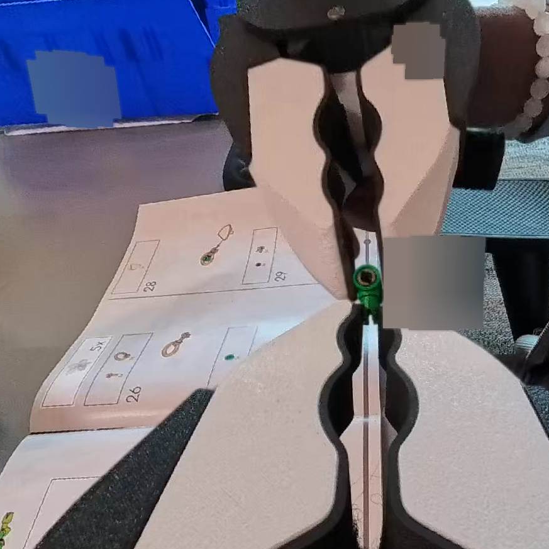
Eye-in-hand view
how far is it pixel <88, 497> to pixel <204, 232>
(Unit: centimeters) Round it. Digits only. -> 31
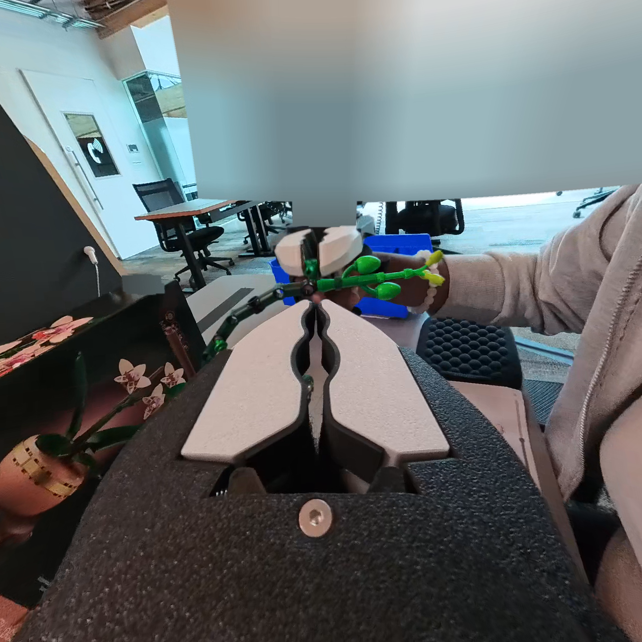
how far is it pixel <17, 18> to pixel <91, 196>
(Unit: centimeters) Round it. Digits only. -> 194
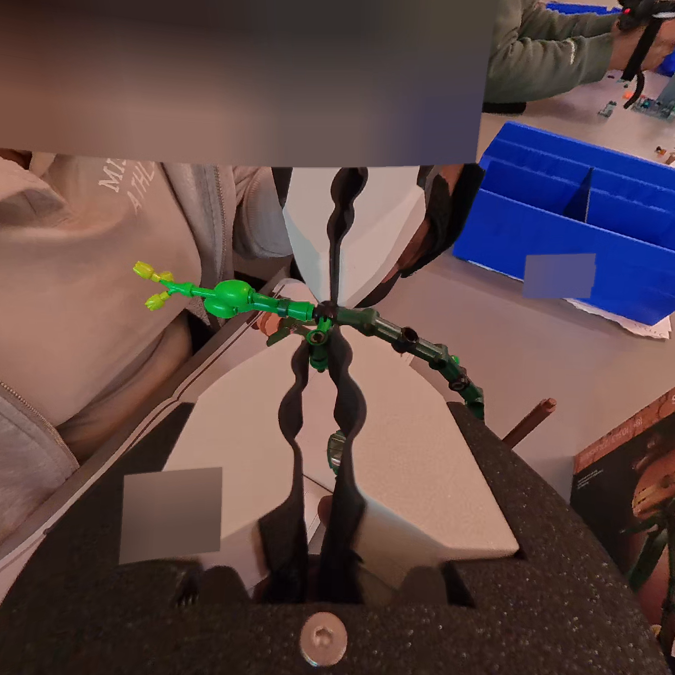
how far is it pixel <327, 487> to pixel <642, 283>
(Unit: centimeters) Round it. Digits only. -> 43
